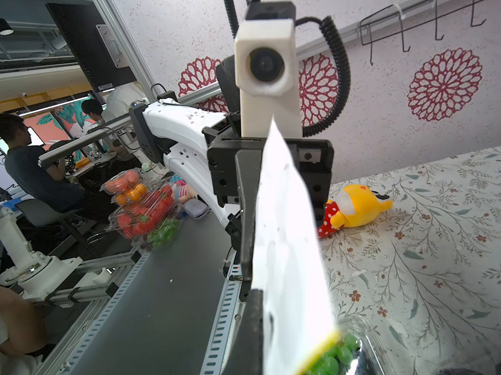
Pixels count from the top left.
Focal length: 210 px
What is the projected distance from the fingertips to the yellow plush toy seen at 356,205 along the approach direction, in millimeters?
~327 mm
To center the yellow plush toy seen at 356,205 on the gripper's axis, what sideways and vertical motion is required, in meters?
0.200 m right; 0.157 m down
